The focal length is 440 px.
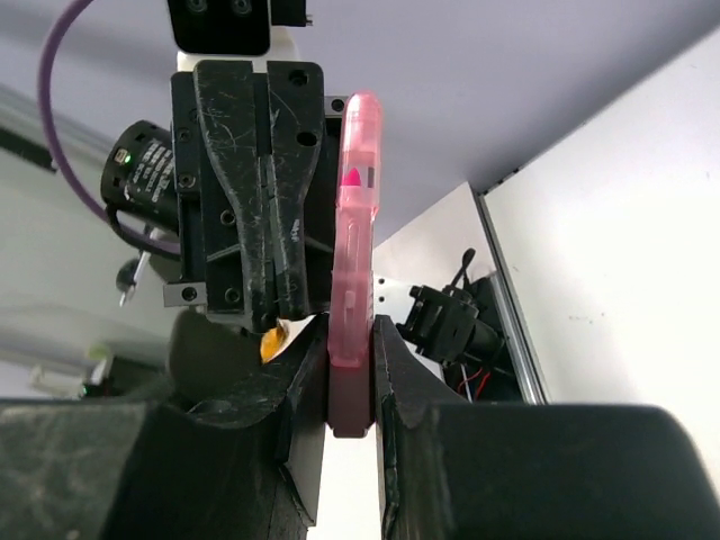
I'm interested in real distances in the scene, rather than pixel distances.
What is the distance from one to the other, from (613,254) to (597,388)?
158mm

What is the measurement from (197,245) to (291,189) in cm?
6.7

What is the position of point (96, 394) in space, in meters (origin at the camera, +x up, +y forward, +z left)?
(-0.681, 2.335, 1.462)

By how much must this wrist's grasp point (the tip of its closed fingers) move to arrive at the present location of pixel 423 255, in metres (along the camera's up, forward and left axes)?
(0.038, 0.608, -0.098)

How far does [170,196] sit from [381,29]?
417 millimetres

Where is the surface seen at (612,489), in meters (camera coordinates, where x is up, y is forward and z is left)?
(-0.015, 0.030, -0.016)

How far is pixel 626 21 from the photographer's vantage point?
55.4 centimetres

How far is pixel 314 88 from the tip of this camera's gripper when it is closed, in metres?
0.094

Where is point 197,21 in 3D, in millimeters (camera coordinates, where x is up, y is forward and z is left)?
(104, 186, 73)

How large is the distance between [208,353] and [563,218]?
1530mm

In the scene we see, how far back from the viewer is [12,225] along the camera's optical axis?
234.7 centimetres

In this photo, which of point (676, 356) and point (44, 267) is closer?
point (676, 356)

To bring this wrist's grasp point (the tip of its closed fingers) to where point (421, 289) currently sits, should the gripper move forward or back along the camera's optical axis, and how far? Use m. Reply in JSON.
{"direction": "forward", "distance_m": 0.355}

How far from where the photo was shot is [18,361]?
2.369 metres

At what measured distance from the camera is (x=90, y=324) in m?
2.546

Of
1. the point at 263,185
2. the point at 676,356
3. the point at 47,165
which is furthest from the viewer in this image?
the point at 47,165

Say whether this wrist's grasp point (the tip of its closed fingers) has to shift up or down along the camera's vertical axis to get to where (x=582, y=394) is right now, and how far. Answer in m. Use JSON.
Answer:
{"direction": "down", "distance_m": 0.120}

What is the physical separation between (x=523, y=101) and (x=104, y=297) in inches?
105.74

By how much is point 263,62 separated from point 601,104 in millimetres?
600

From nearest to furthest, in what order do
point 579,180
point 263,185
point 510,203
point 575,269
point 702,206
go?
1. point 263,185
2. point 702,206
3. point 575,269
4. point 579,180
5. point 510,203

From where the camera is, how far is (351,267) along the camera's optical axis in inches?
4.98

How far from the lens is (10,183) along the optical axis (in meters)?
2.365

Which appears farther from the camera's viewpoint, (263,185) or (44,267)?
(44,267)

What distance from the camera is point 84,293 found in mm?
2526

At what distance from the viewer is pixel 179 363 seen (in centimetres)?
162.9

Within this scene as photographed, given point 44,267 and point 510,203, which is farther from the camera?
point 44,267

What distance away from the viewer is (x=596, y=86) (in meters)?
0.619
